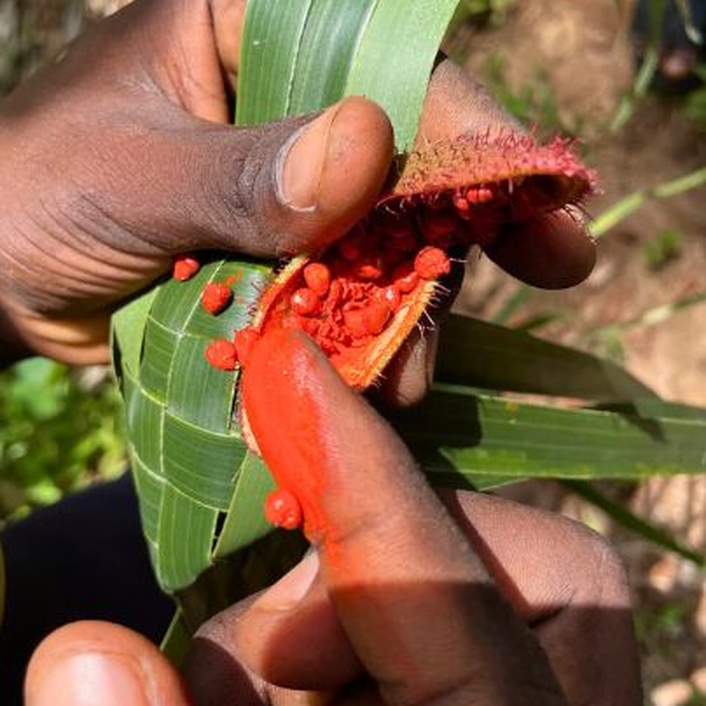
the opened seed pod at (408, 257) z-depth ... 19.5 centimetres.
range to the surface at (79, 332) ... 25.7 centimetres.
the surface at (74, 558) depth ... 25.0 centimetres.
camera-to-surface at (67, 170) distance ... 22.1 centimetres.
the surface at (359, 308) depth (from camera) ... 19.5 centimetres.
